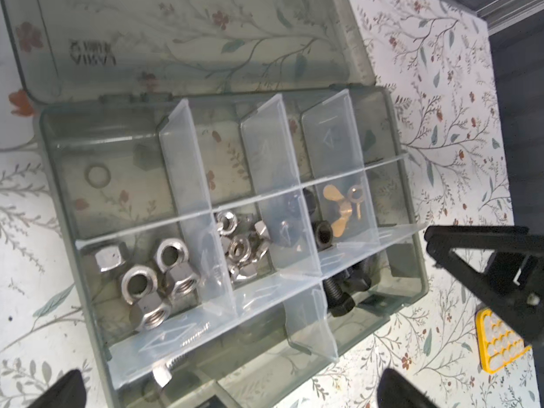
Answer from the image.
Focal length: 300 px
Quick one: is the silver nut at (149,309) under 12 mm wide? Answer: No
Figure out whether the translucent grey-green plastic organiser tray or the silver nut at (149,309) is nearer the camera. Answer: The silver nut
Give the 3D distance separating the translucent grey-green plastic organiser tray at (196,72) and the silver nut at (149,309). Answer: Approx. 175 mm
